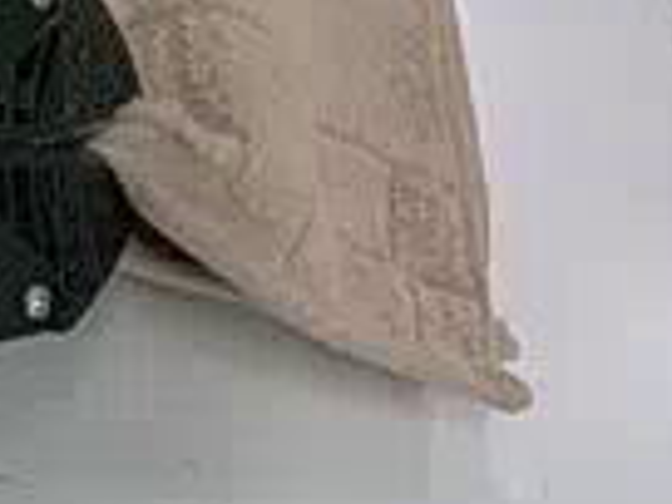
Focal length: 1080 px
The camera's distance to the spot at (2,397) comes out to 21.1 cm.
The real-world distance between the spot at (669,165) and the spot at (96,437) is approximately 29.0 cm.
The depth of the spot at (546,180) exceeds that of the spot at (422,437) by 8.7 cm.
